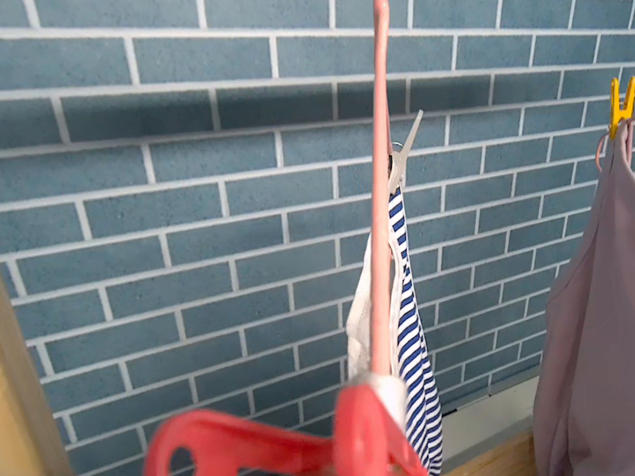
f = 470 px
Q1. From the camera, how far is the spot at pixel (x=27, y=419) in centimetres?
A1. About 17.7 cm

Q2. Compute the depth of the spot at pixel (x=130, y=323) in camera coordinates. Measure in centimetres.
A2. About 49.3 cm

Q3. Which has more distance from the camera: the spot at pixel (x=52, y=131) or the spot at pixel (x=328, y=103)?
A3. The spot at pixel (x=328, y=103)

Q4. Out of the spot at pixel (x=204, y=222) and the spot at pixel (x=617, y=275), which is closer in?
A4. The spot at pixel (x=617, y=275)

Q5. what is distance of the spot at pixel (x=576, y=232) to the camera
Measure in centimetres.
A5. About 72.2 cm

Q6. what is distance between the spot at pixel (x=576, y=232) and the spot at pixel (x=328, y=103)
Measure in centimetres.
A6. About 48.6 cm

